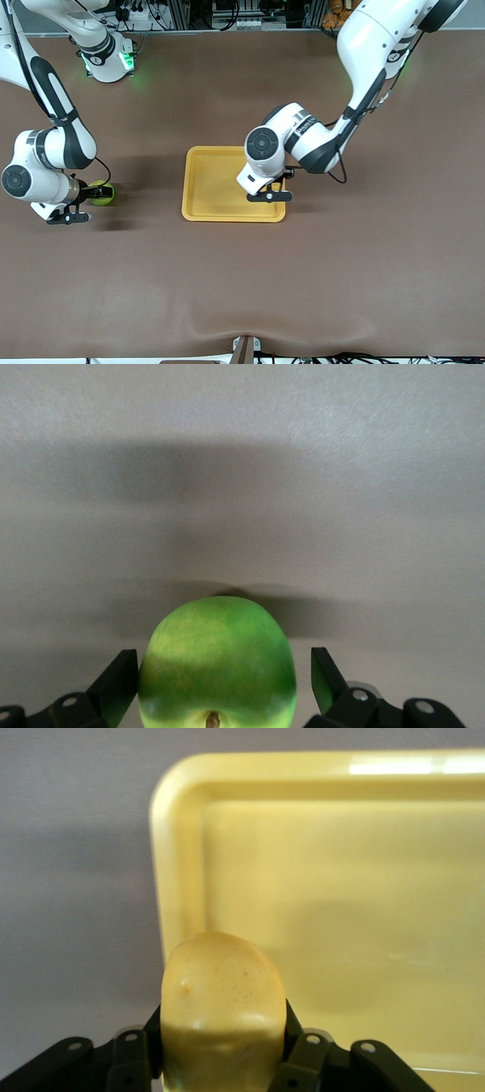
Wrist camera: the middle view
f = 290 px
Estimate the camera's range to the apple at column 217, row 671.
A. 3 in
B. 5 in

B

